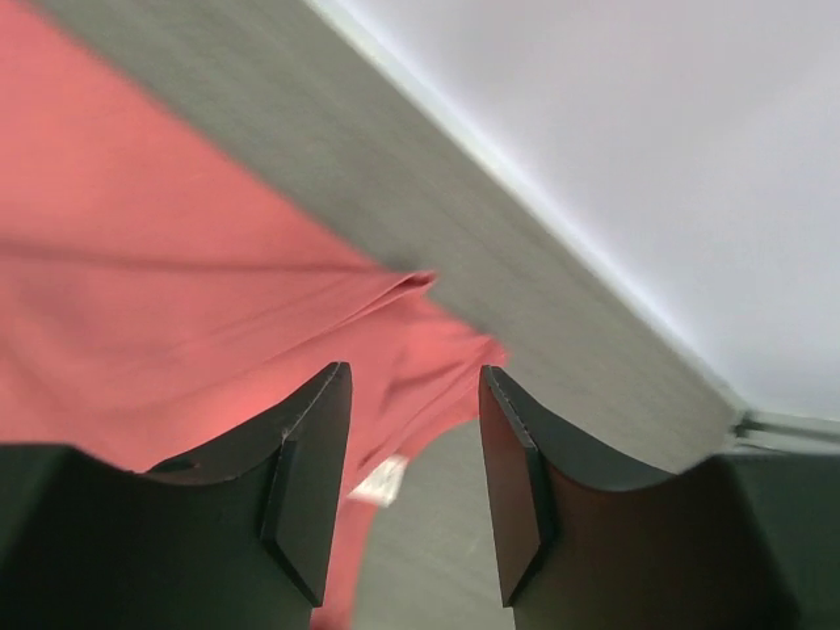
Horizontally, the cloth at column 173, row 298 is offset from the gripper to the left.
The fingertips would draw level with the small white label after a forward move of 31 mm.
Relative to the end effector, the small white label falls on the left.
